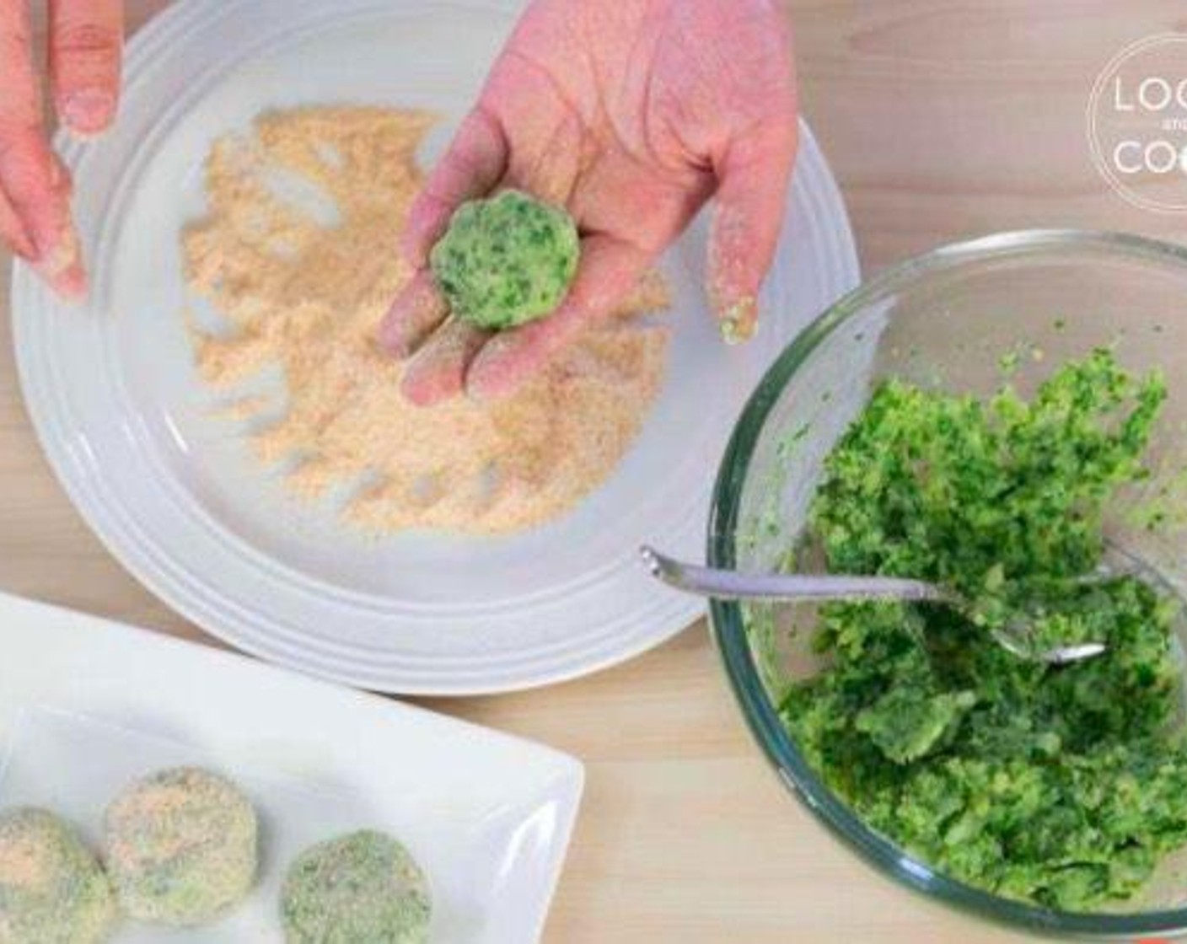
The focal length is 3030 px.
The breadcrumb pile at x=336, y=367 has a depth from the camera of 101.2 centimeters.
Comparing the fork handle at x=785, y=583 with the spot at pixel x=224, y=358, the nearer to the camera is the fork handle at x=785, y=583.
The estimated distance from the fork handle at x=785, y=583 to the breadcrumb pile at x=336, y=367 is 20.6 centimeters.
